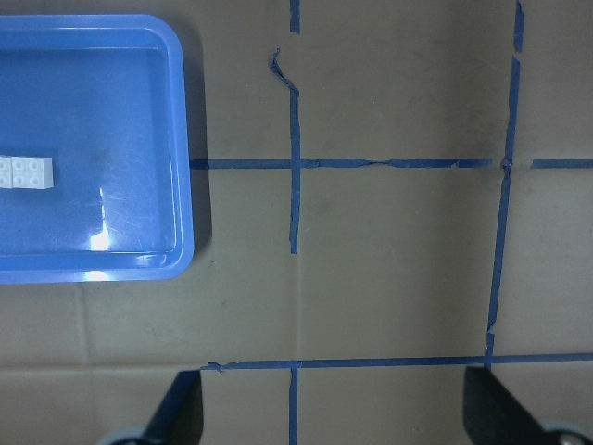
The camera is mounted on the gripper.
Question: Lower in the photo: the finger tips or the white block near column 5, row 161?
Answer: the finger tips

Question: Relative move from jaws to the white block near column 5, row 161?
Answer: left by 0.314 m, then up by 0.094 m, then forward by 0.289 m

